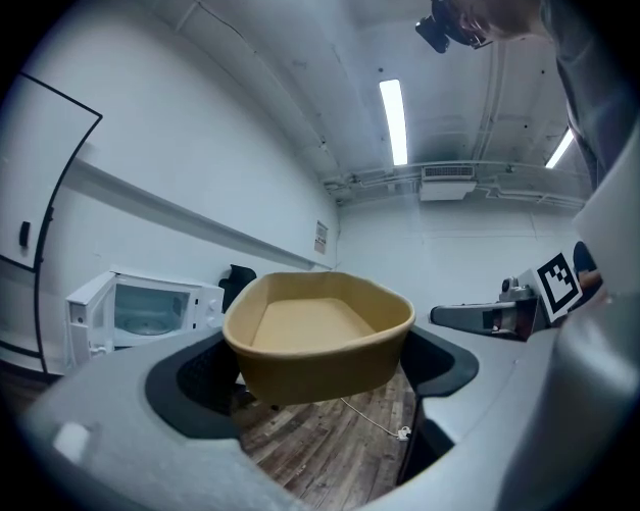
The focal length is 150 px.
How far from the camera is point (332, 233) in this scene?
3.271m

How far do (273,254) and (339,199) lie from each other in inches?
86.92

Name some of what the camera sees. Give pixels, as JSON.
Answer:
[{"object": "white microwave", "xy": [138, 309]}]

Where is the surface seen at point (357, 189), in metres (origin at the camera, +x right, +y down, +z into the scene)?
(0.828, -1.461, 3.168)

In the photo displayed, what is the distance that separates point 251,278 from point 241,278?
0.130m

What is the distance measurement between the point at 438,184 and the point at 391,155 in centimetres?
93.7

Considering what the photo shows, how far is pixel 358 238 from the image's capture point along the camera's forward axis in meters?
3.254

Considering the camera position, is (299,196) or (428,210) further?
(428,210)

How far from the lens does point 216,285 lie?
1.298 m

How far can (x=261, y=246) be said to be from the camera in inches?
71.12

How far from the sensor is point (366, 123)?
1.718m

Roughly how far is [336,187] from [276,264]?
1.970m

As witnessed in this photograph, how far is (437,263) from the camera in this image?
246.6 cm

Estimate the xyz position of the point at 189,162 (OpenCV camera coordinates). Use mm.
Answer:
(-1033, -726, 885)

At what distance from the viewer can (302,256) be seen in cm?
233.4

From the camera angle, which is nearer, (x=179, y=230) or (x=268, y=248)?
(x=179, y=230)

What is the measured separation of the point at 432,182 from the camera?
6.853ft

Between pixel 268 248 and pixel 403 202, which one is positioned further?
pixel 403 202
